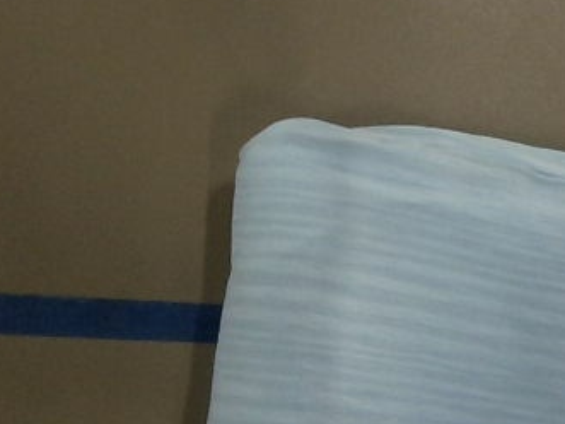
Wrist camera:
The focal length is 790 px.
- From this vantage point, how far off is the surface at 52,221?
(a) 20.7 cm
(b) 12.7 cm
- a
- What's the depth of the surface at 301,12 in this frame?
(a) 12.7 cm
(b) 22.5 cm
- b
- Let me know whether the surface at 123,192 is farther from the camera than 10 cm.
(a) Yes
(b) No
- a
